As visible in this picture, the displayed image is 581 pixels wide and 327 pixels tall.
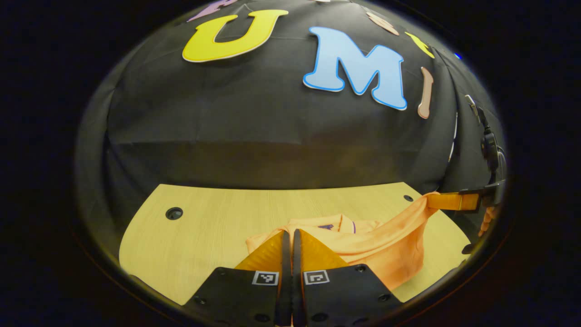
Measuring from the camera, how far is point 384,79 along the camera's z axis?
0.342 meters

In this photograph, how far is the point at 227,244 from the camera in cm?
26.4

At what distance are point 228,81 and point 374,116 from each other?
1.570 feet

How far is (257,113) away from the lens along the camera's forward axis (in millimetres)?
366

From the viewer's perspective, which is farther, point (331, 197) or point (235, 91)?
point (331, 197)

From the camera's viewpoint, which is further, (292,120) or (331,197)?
(331,197)

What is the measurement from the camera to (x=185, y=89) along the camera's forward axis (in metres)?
0.285

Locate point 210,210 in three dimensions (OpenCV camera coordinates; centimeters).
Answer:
(-22.7, 14.0, 35.3)

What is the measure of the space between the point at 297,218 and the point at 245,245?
164 millimetres

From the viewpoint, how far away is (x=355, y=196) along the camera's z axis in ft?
1.650

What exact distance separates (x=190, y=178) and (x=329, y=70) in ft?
1.951

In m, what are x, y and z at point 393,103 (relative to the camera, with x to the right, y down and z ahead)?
(0.383, -0.270, 0.389)

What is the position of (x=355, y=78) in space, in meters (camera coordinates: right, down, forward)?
(0.204, -0.317, 0.342)

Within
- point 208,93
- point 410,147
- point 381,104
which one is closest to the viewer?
point 208,93

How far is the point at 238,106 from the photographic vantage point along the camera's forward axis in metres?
0.348

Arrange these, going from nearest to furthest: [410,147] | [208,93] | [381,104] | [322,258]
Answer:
1. [322,258]
2. [208,93]
3. [381,104]
4. [410,147]

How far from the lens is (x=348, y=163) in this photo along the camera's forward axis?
1.614 ft

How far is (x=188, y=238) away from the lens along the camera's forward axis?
24.4cm

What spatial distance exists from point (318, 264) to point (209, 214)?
0.364m

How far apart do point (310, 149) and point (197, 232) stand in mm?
417

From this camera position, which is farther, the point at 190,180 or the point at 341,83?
the point at 190,180

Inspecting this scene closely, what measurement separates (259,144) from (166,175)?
384 millimetres

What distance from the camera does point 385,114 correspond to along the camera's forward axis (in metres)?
0.419
